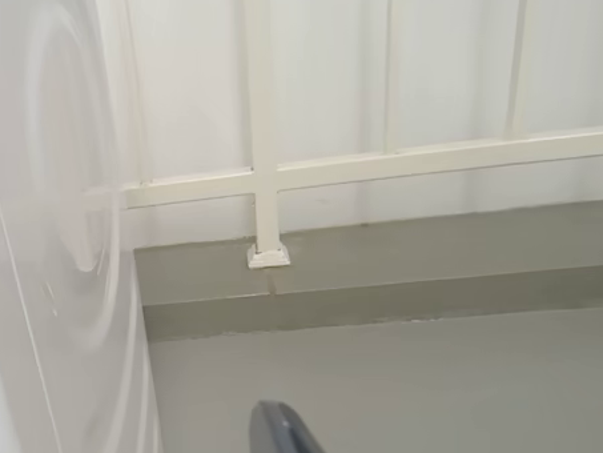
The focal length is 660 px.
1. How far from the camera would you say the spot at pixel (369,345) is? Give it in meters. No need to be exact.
1.11 m.
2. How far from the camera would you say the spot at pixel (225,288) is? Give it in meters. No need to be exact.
1.16 m.
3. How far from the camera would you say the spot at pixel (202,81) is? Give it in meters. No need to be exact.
1.18 m.
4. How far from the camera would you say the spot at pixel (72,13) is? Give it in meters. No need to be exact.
0.50 m.
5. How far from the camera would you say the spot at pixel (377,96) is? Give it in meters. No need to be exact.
1.25 m.
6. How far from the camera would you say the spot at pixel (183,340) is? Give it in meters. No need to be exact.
1.14 m.
